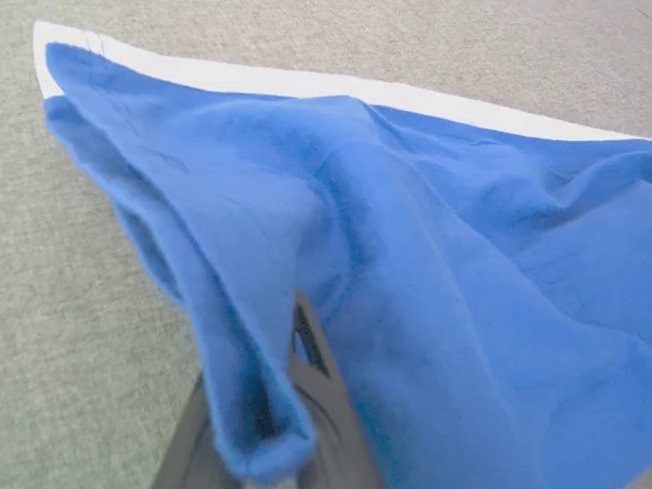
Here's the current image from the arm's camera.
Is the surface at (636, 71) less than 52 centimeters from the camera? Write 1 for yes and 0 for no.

1

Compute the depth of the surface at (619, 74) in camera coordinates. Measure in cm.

33.2 centimeters.

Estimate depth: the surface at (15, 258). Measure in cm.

14.5 centimeters.

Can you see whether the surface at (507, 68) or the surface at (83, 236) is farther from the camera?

The surface at (507, 68).

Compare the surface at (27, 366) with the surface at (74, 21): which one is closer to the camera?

The surface at (27, 366).

